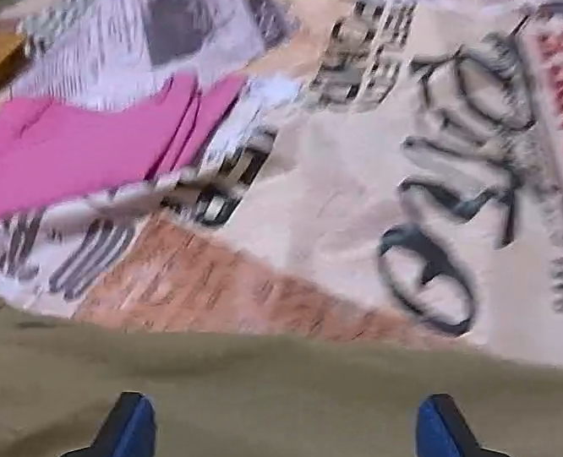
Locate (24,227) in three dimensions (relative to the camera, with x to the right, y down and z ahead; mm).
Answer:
(-153, -3, 285)

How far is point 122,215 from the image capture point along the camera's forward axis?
0.29m

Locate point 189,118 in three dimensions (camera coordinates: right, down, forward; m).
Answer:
(-0.061, -0.074, 0.340)

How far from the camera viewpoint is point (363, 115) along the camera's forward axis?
30.7 cm

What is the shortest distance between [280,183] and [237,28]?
253 millimetres

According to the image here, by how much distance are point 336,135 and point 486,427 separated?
175mm

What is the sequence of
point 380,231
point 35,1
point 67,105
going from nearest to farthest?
point 380,231 → point 67,105 → point 35,1

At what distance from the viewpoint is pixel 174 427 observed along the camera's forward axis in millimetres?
183

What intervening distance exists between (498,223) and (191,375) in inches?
6.48

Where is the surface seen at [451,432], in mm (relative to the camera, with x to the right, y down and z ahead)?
(33, 39, 93)

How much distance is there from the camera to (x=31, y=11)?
2.628ft

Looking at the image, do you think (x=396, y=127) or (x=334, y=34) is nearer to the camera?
(x=396, y=127)

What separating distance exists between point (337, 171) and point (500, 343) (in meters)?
0.12

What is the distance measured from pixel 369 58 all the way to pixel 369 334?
260 mm

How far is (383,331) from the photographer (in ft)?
0.76

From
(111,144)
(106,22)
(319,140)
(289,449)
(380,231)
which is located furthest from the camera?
(106,22)

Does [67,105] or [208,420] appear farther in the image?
[67,105]

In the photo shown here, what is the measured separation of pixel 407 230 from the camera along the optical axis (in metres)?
0.26

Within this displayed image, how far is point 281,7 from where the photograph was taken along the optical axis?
0.45 meters

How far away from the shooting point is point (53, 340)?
0.21 m

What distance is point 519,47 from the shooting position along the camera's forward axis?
35.5 cm

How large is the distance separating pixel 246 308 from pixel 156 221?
77mm

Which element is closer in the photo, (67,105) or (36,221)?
(36,221)
